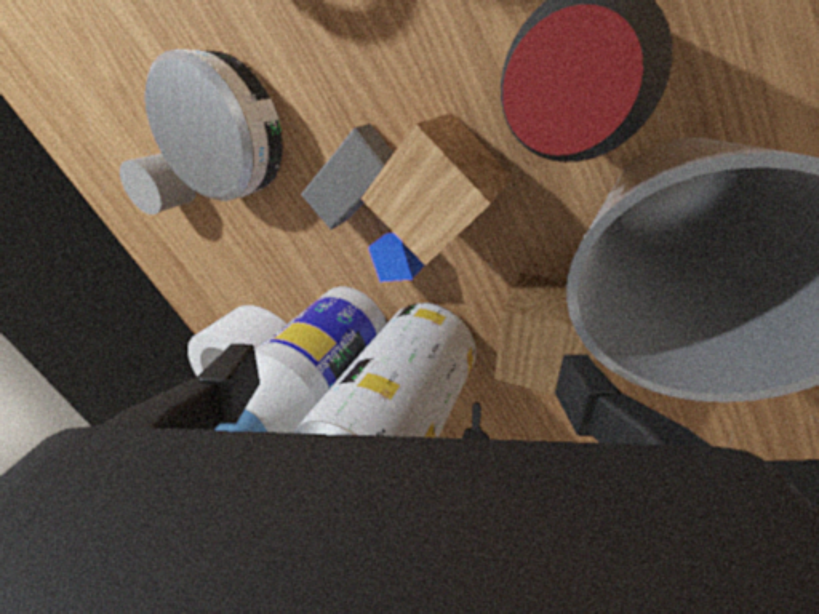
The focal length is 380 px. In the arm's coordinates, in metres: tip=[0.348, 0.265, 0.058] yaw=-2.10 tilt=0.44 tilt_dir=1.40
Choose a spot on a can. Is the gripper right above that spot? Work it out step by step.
Can: pixel (400, 378)
Where the gripper would land: (500, 233)
Offset right in the image ~ -0.026 m
Offset up in the image ~ -0.058 m
Image right, in the arm's axes = (cos(yaw), sin(yaw)) = (cos(-2.10), sin(-2.10)) = (-0.505, -0.863)
Image up, in the arm's axes = (-sin(yaw), cos(yaw)) = (0.863, -0.505)
Move = offset right * image right + offset up * image up = -0.026 * (-0.505, -0.863) + (-0.058) * (0.863, -0.505) = (-0.037, 0.052) m
New position = tip + move = (0.348, 0.265) + (-0.037, 0.052) = (0.311, 0.317) m
Length of the move = sqrt((-0.037)**2 + 0.052**2) = 0.064 m
Lined up (within 0.02 m)? 0.064 >= 0.02, so no
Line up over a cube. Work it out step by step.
Cube: pixel (435, 184)
Where the gripper would land: (500, 233)
Offset right in the image ~ -0.024 m
Offset up in the image ~ 0.036 m
Image right, in the arm's axes = (cos(yaw), sin(yaw)) = (cos(-2.10), sin(-2.10)) = (-0.505, -0.863)
Image up, in the arm's axes = (-sin(yaw), cos(yaw)) = (0.863, -0.505)
Move = offset right * image right + offset up * image up = -0.024 * (-0.505, -0.863) + 0.036 * (0.863, -0.505) = (0.043, 0.003) m
New position = tip + move = (0.348, 0.265) + (0.043, 0.003) = (0.391, 0.268) m
Length of the move = sqrt(0.043**2 + 0.003**2) = 0.043 m
Already lined up (within 0.02 m)? 0.043 >= 0.02, so no
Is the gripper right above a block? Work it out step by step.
Block: pixel (347, 176)
Where the gripper would land: (500, 233)
Offset right in the image ~ -0.089 m
Offset up in the image ~ 0.025 m
Image right, in the arm's axes = (cos(yaw), sin(yaw)) = (cos(-2.10), sin(-2.10)) = (-0.505, -0.863)
Image up, in the arm's axes = (-sin(yaw), cos(yaw)) = (0.863, -0.505)
Move = offset right * image right + offset up * image up = -0.089 * (-0.505, -0.863) + 0.025 * (0.863, -0.505) = (0.067, 0.064) m
New position = tip + move = (0.348, 0.265) + (0.067, 0.064) = (0.415, 0.329) m
Length of the move = sqrt(0.067**2 + 0.064**2) = 0.093 m
Lined up (within 0.02 m)? 0.093 >= 0.02, so no
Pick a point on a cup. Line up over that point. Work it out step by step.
Cup: pixel (704, 272)
Where the gripper would land: (500, 233)
Offset right in the image ~ 0.090 m
Offset up in the image ~ 0.012 m, after correcting for the viewing angle (in raw pixels, the point is below the landing spot)
Image right, in the arm's axes = (cos(yaw), sin(yaw)) = (cos(-2.10), sin(-2.10)) = (-0.505, -0.863)
Image up, in the arm's axes = (-sin(yaw), cos(yaw)) = (0.863, -0.505)
Move = offset right * image right + offset up * image up = 0.090 * (-0.505, -0.863) + 0.012 * (0.863, -0.505) = (-0.035, -0.084) m
New position = tip + move = (0.348, 0.265) + (-0.035, -0.084) = (0.313, 0.181) m
Length of the move = sqrt((-0.035)**2 + (-0.084)**2) = 0.091 m
Already lined up (within 0.02 m)? 0.091 >= 0.02, so no
